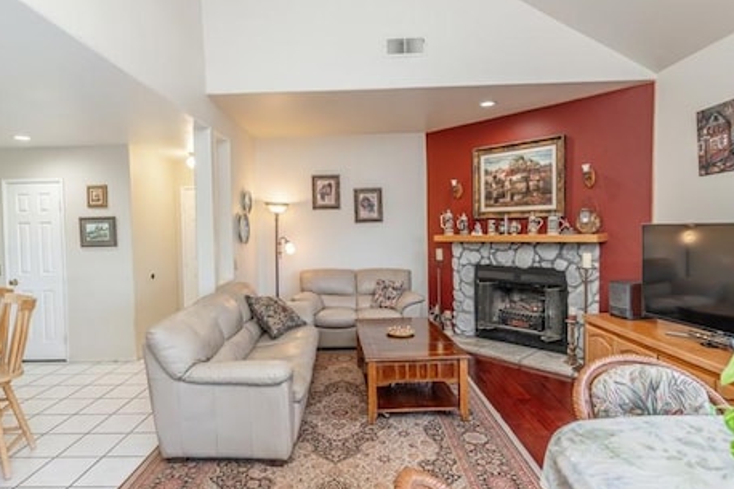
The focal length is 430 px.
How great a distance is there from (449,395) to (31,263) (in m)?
4.64

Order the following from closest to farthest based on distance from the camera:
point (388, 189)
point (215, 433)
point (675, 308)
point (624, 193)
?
point (215, 433) → point (675, 308) → point (624, 193) → point (388, 189)

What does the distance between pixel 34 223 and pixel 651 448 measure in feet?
18.6

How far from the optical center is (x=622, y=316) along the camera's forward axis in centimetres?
350

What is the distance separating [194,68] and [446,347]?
312 cm

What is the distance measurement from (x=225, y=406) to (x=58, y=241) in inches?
136

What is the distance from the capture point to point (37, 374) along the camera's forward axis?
4.26 metres

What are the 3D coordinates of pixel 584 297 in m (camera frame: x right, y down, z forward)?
(2.19, 0.53, 4.46)

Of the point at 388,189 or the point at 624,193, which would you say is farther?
the point at 388,189

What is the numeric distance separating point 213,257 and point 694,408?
3748 millimetres

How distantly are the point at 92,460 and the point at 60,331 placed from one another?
2657 millimetres

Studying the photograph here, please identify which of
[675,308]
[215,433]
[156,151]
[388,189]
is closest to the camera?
[215,433]

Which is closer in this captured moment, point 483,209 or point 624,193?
point 624,193

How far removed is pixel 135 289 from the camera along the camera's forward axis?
4.68 m

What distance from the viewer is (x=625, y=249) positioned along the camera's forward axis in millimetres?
4139

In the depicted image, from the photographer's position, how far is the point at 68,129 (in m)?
3.75

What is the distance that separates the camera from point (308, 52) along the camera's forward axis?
382cm

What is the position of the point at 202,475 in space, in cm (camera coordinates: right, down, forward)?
(-96, 134, 250)

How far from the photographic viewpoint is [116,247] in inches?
182

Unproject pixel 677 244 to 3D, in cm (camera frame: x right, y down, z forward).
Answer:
(212, 0, 304)

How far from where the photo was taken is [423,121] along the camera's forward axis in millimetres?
5184

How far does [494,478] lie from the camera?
244cm

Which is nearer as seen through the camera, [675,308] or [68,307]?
[675,308]
